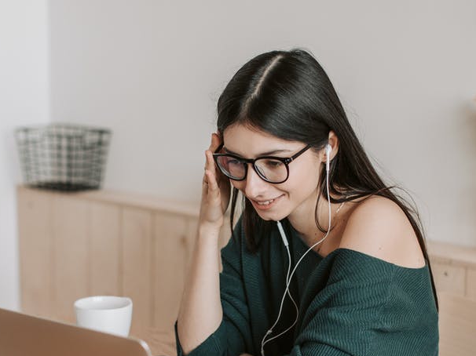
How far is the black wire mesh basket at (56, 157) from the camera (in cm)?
297.9
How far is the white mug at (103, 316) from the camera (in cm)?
145.9
